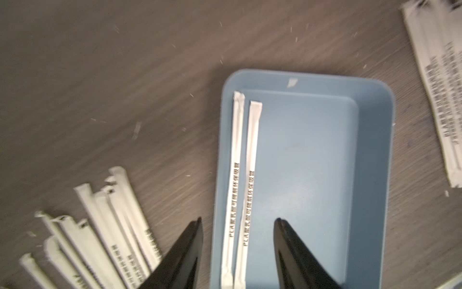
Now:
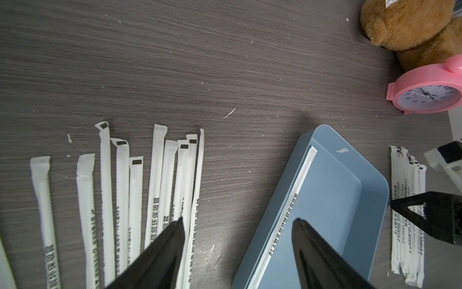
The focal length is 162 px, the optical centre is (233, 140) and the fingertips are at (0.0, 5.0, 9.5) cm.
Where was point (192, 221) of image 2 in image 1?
[151, 250]
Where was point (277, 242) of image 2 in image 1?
[249, 230]
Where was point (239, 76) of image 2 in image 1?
[124, 82]
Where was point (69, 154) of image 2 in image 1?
[38, 244]
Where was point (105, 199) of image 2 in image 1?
[77, 263]
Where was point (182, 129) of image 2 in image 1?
[102, 176]
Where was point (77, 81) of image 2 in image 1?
[6, 189]
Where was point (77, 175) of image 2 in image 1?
[51, 257]
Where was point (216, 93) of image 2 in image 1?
[112, 119]
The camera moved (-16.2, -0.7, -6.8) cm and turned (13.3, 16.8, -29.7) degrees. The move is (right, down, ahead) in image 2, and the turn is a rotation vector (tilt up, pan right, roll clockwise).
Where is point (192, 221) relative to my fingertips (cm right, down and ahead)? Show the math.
In image 1: (151, 250)
Lens distortion: small
Without the rotation = (151, 250) rotated by (-13.3, -16.8, 29.7) degrees = (-40, 258)
Shift in x = -40 - 192 = -232 px
Pixels from centre = -40 - 233 = -273 px
Depth = (focal length * move right - pixels from centre * move ahead) / shift = (162 * (-16.2) - (-273) * (-6.8)) / (-232) = (-2624.4 - 1856.4) / (-232) = -4480.8 / (-232) = 19.3 cm
Right of the camera ~ -4.9 cm
Down from the camera ~ 9.1 cm
From the fingertips = (right, down, depth) - fingertips = (-4.9, 9.1, 19.3) - (0.0, 5.0, 9.5) = (-4.9, 4.1, 9.8) cm
Between the fingers? no
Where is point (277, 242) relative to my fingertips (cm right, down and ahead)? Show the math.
In image 1: (249, 230)
Lens distortion: small
Without the rotation = (249, 230) rotated by (-13.3, -16.8, 29.7) degrees = (131, 276)
Shift in x = 131 - 277 = -146 px
Pixels from centre = 131 - 233 = -102 px
Depth = (focal length * move right - pixels from centre * move ahead) / shift = (162 * (-16.2) - (-102) * (-6.8)) / (-146) = (-2624.4 - 693.6) / (-146) = -3318 / (-146) = 22.7 cm
Right of the camera ~ 6.1 cm
Down from the camera ~ 13.4 cm
From the fingertips = (right, down, depth) - fingertips = (6.1, 13.4, 22.7) - (0.0, 5.0, 9.5) = (6.1, 8.4, 13.2) cm
Between the fingers? no
